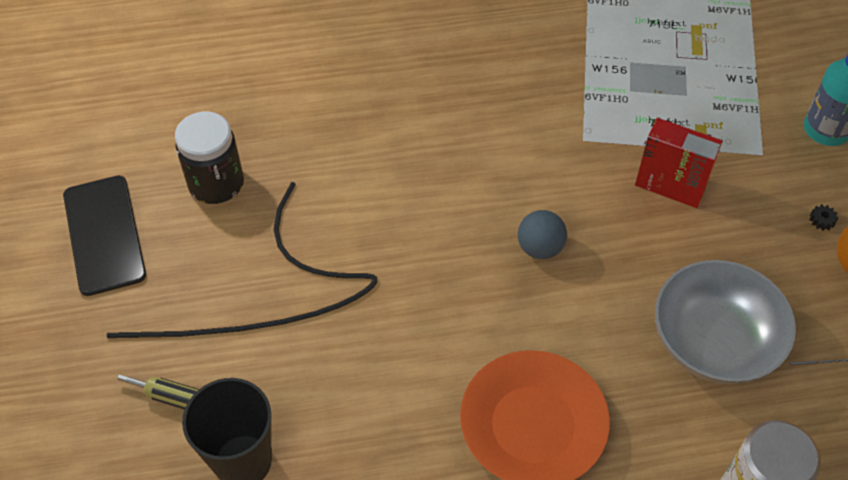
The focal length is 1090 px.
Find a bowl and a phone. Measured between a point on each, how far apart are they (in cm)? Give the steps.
Bowl: at (724, 322), depth ≈ 114.9 cm
Phone: at (103, 235), depth ≈ 120.8 cm
Difference in the image plane ≈ 67.8 cm
Depth difference = 120.8 − 114.9 = 5.9 cm
Total distance = √(difference in the image plane² + depth difference²) = √(67.8² + 5.9²) = 68.1 cm
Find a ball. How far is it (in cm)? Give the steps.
Location: (542, 234)
Opposite edges: (542, 210), (542, 259)
Span in pixels = 259 − 210 = 49 px
Actual span ≈ 5.2 cm
Distance from the camera = focal length × actual span / span in pixels = 1090 × 5.2 / 49 = 115.7 cm
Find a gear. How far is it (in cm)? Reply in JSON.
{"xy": [827, 219], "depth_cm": 121.3}
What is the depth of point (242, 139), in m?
1.293
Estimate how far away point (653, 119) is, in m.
1.307
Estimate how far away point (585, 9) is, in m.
1.409
